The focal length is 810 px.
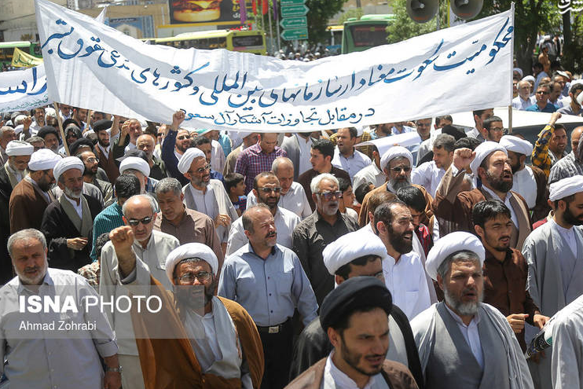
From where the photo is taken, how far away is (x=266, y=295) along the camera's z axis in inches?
203

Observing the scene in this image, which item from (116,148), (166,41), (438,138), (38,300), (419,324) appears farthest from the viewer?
(166,41)

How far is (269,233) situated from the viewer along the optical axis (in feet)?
17.0

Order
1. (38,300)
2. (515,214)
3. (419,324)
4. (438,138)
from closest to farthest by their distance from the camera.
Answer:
(419,324), (38,300), (515,214), (438,138)

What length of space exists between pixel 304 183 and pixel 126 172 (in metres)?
1.82

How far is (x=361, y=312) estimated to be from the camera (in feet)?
9.87

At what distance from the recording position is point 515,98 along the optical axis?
44.9 ft

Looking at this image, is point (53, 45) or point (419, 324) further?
point (53, 45)

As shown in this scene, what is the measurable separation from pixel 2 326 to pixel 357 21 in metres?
44.4

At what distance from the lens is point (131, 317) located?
14.0 ft

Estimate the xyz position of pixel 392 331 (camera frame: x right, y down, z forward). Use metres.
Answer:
(0.45, 0.61, 3.62)

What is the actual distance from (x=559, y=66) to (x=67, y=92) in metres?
14.1

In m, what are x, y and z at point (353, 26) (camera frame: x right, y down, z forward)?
(3.58, -9.77, 46.87)

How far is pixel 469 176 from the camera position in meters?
6.47

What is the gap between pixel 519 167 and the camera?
6778 mm

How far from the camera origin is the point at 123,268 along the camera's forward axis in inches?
166

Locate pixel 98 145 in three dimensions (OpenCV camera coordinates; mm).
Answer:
(-2483, -627, 10429)

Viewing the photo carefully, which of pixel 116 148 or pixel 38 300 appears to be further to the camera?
pixel 116 148

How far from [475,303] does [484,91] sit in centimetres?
411

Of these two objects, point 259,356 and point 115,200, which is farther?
point 115,200

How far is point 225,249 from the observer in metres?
6.93

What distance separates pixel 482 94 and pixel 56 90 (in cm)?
394

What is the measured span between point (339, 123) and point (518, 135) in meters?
2.11
